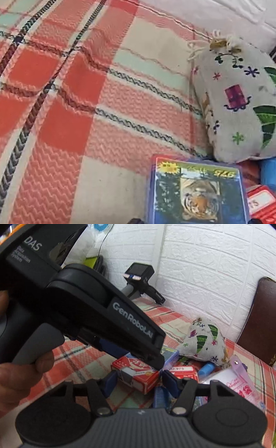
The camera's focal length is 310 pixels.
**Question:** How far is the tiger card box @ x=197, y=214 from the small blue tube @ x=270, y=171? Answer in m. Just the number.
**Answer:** 0.110

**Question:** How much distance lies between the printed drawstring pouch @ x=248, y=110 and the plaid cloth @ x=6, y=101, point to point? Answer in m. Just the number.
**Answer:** 0.169

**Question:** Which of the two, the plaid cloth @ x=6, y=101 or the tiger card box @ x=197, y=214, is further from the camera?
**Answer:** plaid cloth

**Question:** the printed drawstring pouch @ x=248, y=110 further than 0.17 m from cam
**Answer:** yes

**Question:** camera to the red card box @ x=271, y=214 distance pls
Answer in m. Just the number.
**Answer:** 0.180

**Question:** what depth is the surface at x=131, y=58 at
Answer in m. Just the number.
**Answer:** 0.279

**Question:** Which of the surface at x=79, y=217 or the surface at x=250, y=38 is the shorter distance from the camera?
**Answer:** surface at x=79, y=217

